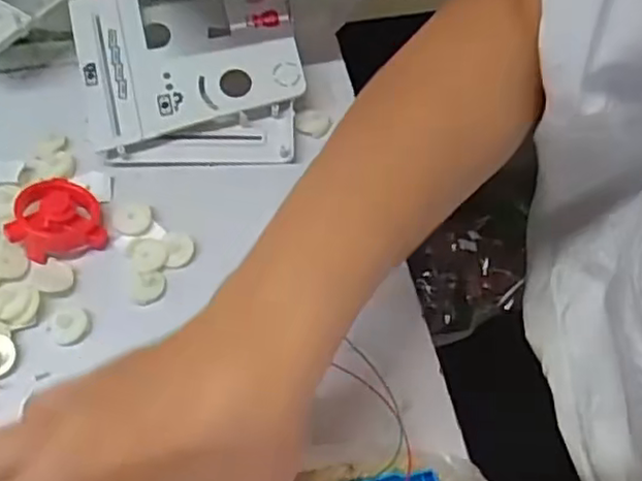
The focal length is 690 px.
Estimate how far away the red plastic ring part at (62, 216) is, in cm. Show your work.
Edge pixels: (3, 229), (107, 229)
Actual size: about 6.2 cm
Size in pixels = 107 - 3 = 104 px
Distance = focal length * actual size / size in pixels = 690 * 6.2 / 104 = 41.1 cm
